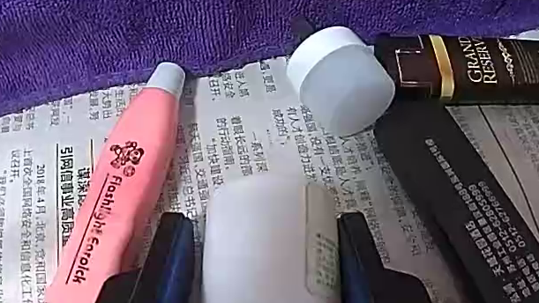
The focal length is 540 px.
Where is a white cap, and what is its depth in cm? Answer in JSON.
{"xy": [340, 82], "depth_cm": 13.7}
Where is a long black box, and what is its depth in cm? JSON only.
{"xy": [490, 240], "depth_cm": 11.3}
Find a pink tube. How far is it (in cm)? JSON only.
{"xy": [116, 195], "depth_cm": 12.3}
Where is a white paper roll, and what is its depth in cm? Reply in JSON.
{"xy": [261, 284], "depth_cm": 9.4}
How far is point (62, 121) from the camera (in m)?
0.150
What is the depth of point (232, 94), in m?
0.157
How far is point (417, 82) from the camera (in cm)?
14.5
